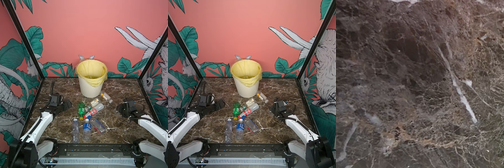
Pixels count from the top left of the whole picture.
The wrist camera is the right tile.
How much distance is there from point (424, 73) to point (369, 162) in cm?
9.2

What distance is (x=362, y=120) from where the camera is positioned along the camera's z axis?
201 mm

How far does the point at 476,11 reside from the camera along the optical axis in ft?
0.794

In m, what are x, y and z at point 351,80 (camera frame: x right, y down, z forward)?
(-0.056, -0.001, 0.207)

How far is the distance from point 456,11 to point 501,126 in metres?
0.130

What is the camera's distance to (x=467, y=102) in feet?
0.719

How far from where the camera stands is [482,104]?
0.726ft

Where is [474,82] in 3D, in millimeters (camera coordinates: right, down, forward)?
(61, -2, 225)

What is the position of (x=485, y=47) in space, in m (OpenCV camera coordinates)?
(0.076, -0.040, 0.235)

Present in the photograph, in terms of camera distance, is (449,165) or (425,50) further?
(425,50)

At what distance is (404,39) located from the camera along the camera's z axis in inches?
8.73

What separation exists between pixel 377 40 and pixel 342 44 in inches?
1.11

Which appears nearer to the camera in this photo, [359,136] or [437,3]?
[359,136]

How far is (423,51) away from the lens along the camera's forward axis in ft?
0.730

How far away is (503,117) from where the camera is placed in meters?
0.222

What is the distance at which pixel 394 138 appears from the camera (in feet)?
0.661

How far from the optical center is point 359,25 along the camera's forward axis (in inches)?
8.58

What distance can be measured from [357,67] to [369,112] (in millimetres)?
39

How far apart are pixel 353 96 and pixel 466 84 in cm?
10.8

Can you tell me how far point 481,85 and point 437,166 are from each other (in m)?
0.095
